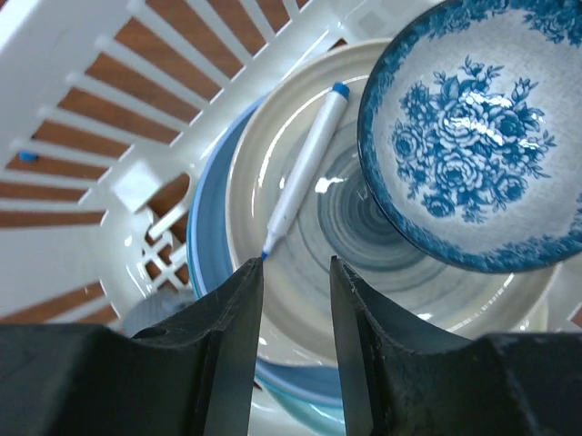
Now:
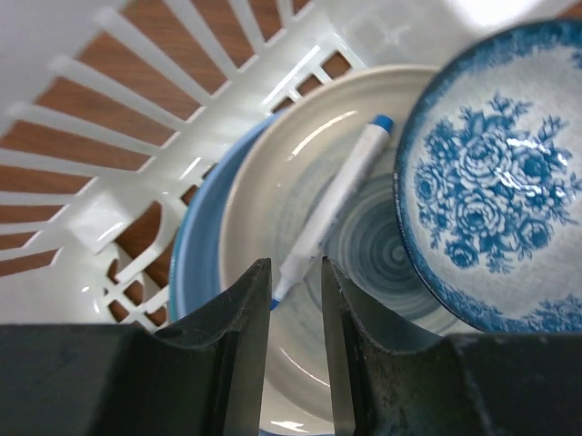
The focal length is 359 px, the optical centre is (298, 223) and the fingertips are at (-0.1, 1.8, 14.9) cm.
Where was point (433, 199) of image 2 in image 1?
[412, 156]
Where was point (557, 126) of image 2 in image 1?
[528, 87]
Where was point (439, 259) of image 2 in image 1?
[414, 208]
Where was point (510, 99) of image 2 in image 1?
[482, 64]
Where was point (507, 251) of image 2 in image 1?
[483, 204]
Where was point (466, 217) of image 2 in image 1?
[444, 174]
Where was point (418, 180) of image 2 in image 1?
[397, 138]
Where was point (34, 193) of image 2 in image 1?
[85, 152]
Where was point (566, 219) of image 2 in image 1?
[539, 173]
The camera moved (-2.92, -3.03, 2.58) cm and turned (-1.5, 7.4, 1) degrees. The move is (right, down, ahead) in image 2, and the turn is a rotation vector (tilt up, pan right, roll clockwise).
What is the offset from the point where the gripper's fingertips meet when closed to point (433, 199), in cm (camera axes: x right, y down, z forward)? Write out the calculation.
Match in image 1: (412, 156)
Lens distortion: small
Corrected for the turn = (412, 156) rotated by (1.5, -7.4, -1) degrees = (362, 147)
Parallax in x = 362 - 433 = -71 px
Pixels from centre = 362 - 298 = 64 px
Depth = (focal length * move right - pixels from centre * move ahead) / parallax = (359 * (-2.92) - 64 * 2.58) / (-71) = (-1048.28 - 165.12) / (-71) = -1213.4 / (-71) = 17.1 cm
Right of the camera = (x - centre x) * depth / focal length = (433 - 298) * 17.1 / 359 = 6.4 cm
Down from the camera = (y - centre y) * depth / focal length = (199 - 223) * 17.1 / 359 = -1.1 cm
Offset = (right, down, depth) - fingertips = (6.4, -1.1, 17.1) - (-0.1, 1.8, 14.9) = (6.5, -2.9, 2.2) cm
Between the fingers? no
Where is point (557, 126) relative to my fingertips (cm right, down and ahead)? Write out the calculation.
Match in image 1: (528, 87)
Lens distortion: small
Corrected for the turn = (528, 87) rotated by (1.5, -7.4, -1) degrees = (467, 83)
Parallax in x = 467 - 557 = -90 px
Pixels from centre = 467 - 298 = 169 px
Depth = (focal length * move right - pixels from centre * move ahead) / parallax = (359 * (-2.92) - 169 * 2.58) / (-90) = (-1048.28 - 436.02) / (-90) = -1484.3 / (-90) = 16.5 cm
Right of the camera: about 12.1 cm
Down from the camera: about -4.6 cm
Offset = (right, down, depth) - fingertips = (12.1, -4.6, 16.5) - (-0.1, 1.8, 14.9) = (12.2, -6.4, 1.6) cm
Between the fingers? no
